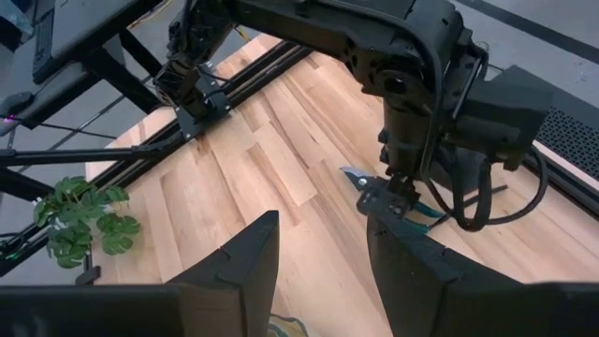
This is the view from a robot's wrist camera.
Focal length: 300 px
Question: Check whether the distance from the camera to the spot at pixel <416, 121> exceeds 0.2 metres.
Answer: yep

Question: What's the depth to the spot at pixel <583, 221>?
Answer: 0.358 metres

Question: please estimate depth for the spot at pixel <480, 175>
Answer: 0.279 metres

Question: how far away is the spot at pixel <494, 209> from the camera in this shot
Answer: 0.399 metres

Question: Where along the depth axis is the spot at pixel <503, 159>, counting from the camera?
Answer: 0.255 metres

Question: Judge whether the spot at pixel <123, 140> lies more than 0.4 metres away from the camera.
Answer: yep

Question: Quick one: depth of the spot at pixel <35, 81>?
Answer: 1.001 metres

